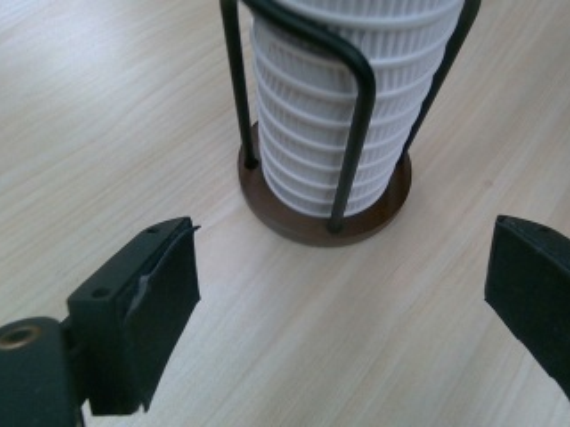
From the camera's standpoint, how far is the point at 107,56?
11.44 inches

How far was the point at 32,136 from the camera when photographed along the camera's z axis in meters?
0.252

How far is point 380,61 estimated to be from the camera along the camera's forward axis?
125 mm

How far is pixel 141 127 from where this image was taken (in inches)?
10.24

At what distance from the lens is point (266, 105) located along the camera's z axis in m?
0.168

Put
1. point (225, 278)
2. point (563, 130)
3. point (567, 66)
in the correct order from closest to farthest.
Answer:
1. point (225, 278)
2. point (563, 130)
3. point (567, 66)

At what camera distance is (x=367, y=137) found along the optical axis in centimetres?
16.1

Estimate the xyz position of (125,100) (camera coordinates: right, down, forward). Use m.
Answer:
(-0.109, -0.078, 0.271)

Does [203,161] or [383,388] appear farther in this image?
[203,161]

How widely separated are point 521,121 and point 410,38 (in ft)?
0.679

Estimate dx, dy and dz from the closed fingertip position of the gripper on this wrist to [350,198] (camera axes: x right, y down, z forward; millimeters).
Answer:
(19, -16, 91)

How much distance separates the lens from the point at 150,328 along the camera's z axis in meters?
0.076

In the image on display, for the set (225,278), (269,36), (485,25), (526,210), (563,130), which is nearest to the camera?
(269,36)

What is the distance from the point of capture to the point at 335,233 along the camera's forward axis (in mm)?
216

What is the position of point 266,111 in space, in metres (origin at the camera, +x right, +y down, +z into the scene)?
(-0.008, -0.045, 0.171)

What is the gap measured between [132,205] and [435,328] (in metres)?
0.185

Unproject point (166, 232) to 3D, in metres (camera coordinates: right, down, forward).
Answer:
(-0.027, 0.004, 0.090)

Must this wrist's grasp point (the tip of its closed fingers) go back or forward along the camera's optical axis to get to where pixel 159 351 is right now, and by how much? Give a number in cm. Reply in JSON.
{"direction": "back", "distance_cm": 3.3}

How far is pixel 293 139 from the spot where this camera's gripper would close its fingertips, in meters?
0.069

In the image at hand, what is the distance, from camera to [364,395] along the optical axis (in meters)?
0.187

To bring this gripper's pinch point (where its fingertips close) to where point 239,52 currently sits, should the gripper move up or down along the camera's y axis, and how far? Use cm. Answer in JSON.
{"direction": "up", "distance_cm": 7.4}

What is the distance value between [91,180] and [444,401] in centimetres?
23.1

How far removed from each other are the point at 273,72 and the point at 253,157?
9.0 centimetres

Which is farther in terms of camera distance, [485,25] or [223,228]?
[485,25]

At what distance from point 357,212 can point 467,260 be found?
0.072 m

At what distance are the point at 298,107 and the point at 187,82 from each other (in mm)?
159
